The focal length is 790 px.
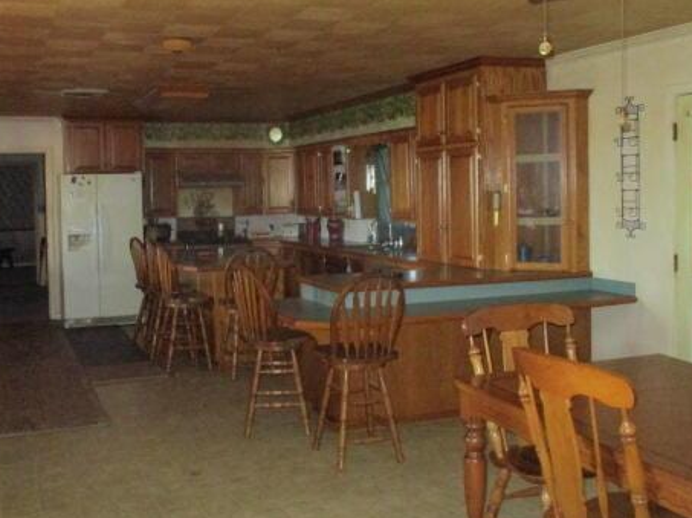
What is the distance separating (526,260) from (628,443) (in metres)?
3.58

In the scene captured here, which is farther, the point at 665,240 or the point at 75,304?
the point at 75,304

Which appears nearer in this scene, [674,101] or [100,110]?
[674,101]

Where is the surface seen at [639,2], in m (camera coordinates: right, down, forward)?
(1.44, -1.26, 3.93)

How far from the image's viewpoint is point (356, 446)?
14.3 feet

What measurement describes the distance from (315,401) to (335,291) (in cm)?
70

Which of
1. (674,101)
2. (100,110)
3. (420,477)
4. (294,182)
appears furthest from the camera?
(294,182)

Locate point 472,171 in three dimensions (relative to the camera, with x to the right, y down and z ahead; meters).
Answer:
(0.89, -0.62, 5.64)

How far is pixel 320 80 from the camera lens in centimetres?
622

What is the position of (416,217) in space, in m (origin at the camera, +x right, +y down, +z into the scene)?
(0.56, -0.33, 6.43)

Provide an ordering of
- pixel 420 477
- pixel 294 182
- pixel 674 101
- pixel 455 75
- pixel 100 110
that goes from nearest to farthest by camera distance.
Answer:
pixel 420 477 < pixel 674 101 < pixel 455 75 < pixel 100 110 < pixel 294 182

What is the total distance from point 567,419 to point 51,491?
2.58 m

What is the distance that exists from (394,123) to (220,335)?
2500 millimetres

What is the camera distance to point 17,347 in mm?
7040

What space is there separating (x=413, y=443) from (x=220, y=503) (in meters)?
1.25

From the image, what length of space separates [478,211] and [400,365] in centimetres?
144

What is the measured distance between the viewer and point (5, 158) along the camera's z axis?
41.1ft

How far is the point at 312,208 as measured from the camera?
8.98 metres

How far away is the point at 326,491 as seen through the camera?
3.74 metres

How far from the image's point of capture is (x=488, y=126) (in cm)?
553

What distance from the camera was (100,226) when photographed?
818cm

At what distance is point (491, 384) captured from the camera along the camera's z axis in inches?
113

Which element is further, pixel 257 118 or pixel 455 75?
pixel 257 118
